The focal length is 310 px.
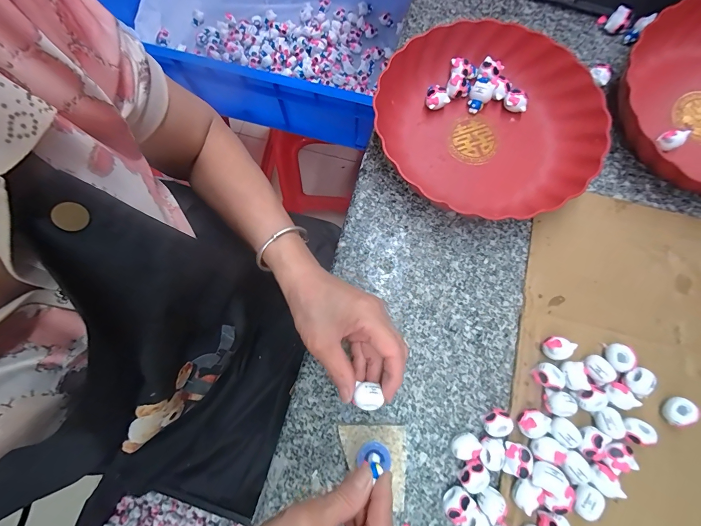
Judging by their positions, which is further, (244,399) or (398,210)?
(244,399)

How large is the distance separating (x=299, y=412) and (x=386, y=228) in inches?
8.38

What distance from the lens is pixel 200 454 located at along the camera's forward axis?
1.222 feet

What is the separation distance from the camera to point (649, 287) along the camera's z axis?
1.084 feet

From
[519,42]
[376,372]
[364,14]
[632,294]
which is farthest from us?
[364,14]

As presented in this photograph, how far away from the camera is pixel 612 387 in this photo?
0.293 meters

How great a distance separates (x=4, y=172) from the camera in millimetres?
141

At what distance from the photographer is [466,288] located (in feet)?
1.111

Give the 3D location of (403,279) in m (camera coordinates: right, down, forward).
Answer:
(0.058, 0.018, 0.342)

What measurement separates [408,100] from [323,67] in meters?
0.390

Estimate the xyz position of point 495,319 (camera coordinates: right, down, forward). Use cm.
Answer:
(15.2, 5.9, 33.0)

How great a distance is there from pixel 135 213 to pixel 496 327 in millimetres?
330

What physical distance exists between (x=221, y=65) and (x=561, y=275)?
2.026 feet

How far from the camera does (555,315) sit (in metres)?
0.326

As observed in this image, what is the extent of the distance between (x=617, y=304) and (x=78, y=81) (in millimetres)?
483

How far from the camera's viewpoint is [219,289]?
29.5 centimetres

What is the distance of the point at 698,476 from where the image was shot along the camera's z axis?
11.26 inches

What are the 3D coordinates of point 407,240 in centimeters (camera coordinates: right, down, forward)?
(6.4, -2.5, 35.2)

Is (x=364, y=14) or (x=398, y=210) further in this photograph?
(x=364, y=14)

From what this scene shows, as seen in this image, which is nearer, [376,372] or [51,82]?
[51,82]

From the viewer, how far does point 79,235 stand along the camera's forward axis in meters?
0.176

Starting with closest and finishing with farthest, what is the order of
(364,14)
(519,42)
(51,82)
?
(51,82)
(519,42)
(364,14)

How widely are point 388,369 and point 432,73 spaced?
35.9 centimetres
